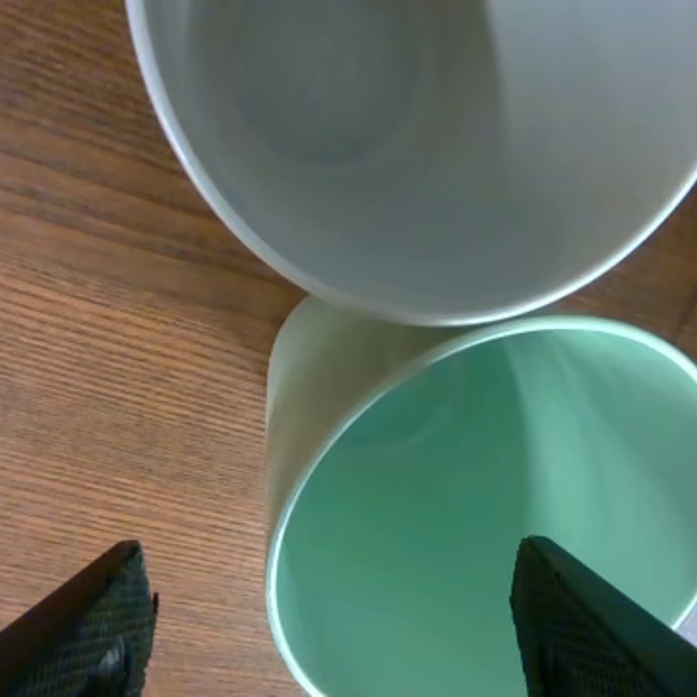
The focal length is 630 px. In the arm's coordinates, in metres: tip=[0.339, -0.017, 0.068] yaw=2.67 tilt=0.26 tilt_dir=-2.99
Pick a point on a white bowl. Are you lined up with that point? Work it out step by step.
White bowl: pixel (442, 148)
Going straight down, the gripper lands at: (273, 388)
Offset right in the image ≈ 0.042 m
Offset up in the image ≈ 0.062 m
Image right, in the arm's axes = (cos(yaw), sin(yaw)) = (cos(2.67), sin(2.67)) = (-0.891, 0.454)
Image up, in the arm's axes = (-sin(yaw), cos(yaw)) = (-0.454, -0.891)
Move = offset right × image right + offset up × image up = 0.042 × (-0.891, 0.454) + 0.062 × (-0.454, -0.891) = (-0.066, -0.036) m
Goal = tip + move = (0.339, -0.017) + (-0.066, -0.036) = (0.273, -0.053) m
Distance to move = √((-0.066)² + (-0.036)²) = 0.075 m
Lined up (within 0.02 m)? 0.075 ≥ 0.02, so no
